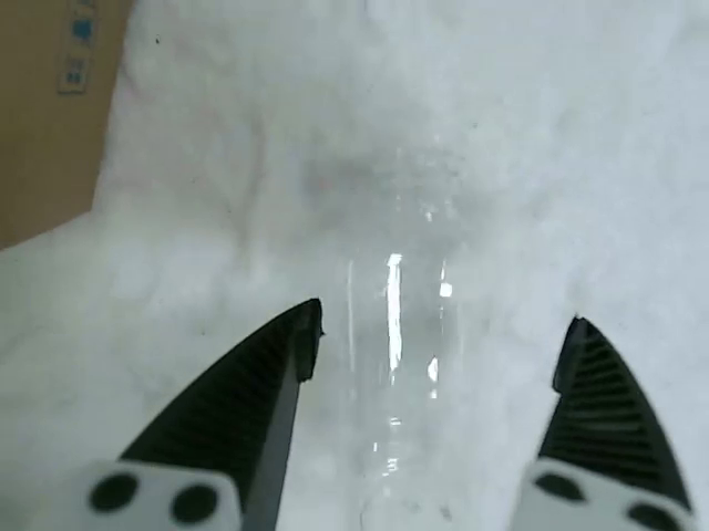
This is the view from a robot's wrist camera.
The nearer to the camera, of the box at column 49, row 110 and the spot at column 57, row 237, is the box at column 49, row 110.
Of the spot at column 287, row 492 and the spot at column 143, row 220, the shallower in depth is the spot at column 143, row 220.
The depth of the spot at column 676, row 332 is 0.162 m.
